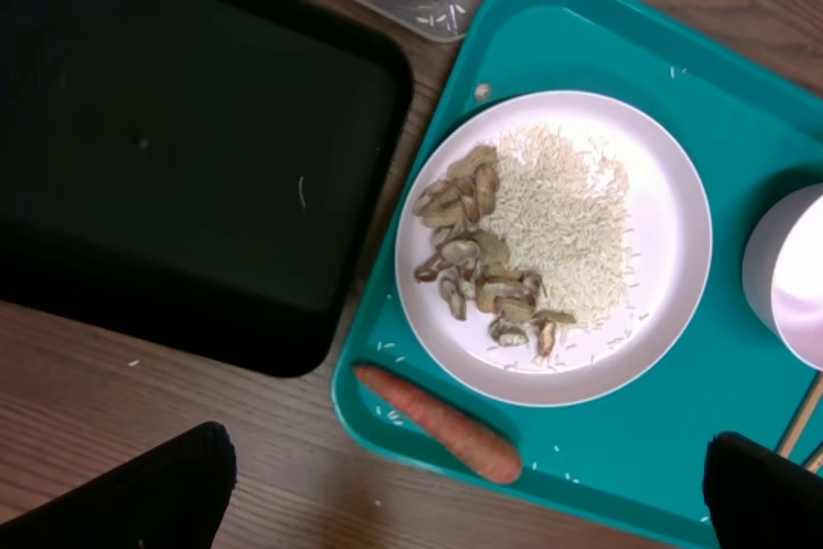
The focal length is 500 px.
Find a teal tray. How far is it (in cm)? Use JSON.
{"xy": [768, 139], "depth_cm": 30.2}
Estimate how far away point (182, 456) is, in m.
0.080
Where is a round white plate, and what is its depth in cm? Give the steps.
Location: (602, 357)
Edge pixels: (397, 248), (710, 248)
Size in the image = 710 - 397 = 313 px
True size ~ 18.6 cm
Depth = focal length * true size / size in the image = 500 * 18.6 / 313 = 29.7 cm
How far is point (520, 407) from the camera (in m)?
0.332
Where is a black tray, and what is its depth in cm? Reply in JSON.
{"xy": [169, 105], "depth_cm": 26.4}
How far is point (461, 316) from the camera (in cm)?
30.3
